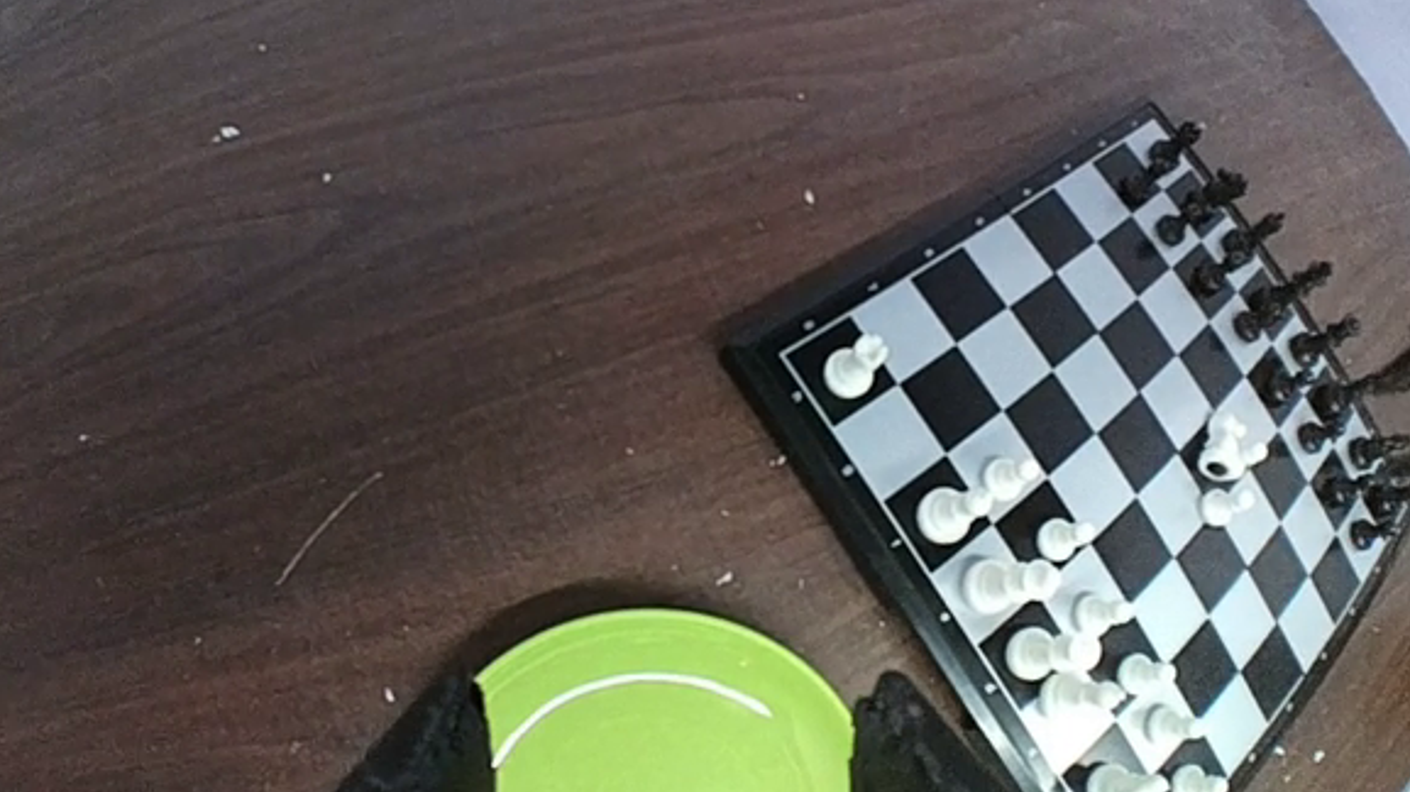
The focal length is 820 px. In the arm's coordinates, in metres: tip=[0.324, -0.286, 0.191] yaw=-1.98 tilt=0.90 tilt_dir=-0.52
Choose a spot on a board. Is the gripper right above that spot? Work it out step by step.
Board: at (1047, 336)
Where the gripper would land: (599, 689)
Error right in the image ≈ 0.175 m
Error up in the image ≈ 0.129 m
Image right, in the arm's axes = (cos(yaw), sin(yaw)) = (cos(-1.98), sin(-1.98)) = (-0.398, -0.917)
Image up, in the arm's axes = (-sin(yaw), cos(yaw)) = (0.917, -0.398)
Move = error right · image right + error up · image up = 0.175 · (-0.398, -0.917) + 0.129 · (0.917, -0.398) = (0.049, -0.212) m
Target = tip + move = (0.324, -0.286) + (0.049, -0.212) = (0.373, -0.498) m
Length of the move = √(0.049² + (-0.212)²) = 0.218 m
Lined up (within 0.02 m)? 0.218 ≥ 0.02, so no
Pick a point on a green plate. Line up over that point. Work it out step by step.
Green plate: at (651, 729)
Where the gripper would land: (599, 689)
Error right in the image ≈ 0.017 m
Error up in the image ≈ -0.013 m
Image right, in the arm's axes = (cos(yaw), sin(yaw)) = (cos(-1.98), sin(-1.98)) = (-0.398, -0.917)
Image up, in the arm's axes = (-sin(yaw), cos(yaw)) = (0.917, -0.398)
Move = error right · image right + error up · image up = 0.017 · (-0.398, -0.917) + (-0.013) · (0.917, -0.398) = (-0.019, -0.010) m
Target = tip + move = (0.324, -0.286) + (-0.019, -0.010) = (0.305, -0.296) m
Length of the move = √((-0.019)² + (-0.010)²) = 0.021 m
Lined up before moving (within 0.02 m)? 0.021 ≥ 0.02, so no
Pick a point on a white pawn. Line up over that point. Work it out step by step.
White pawn: at (851, 367)
Where the gripper would land: (599, 689)
Error right in the image ≈ 0.083 m
Error up in the image ≈ 0.108 m
Image right, in the arm's axes = (cos(yaw), sin(yaw)) = (cos(-1.98), sin(-1.98)) = (-0.398, -0.917)
Image up, in the arm's axes = (-sin(yaw), cos(yaw)) = (0.917, -0.398)
Move = error right · image right + error up · image up = 0.083 · (-0.398, -0.917) + 0.108 · (0.917, -0.398) = (0.066, -0.119) m
Target = tip + move = (0.324, -0.286) + (0.066, -0.119) = (0.390, -0.405) m
Length of the move = √(0.066² + (-0.119)²) = 0.136 m
Lined up before moving (within 0.02 m)? 0.136 ≥ 0.02, so no
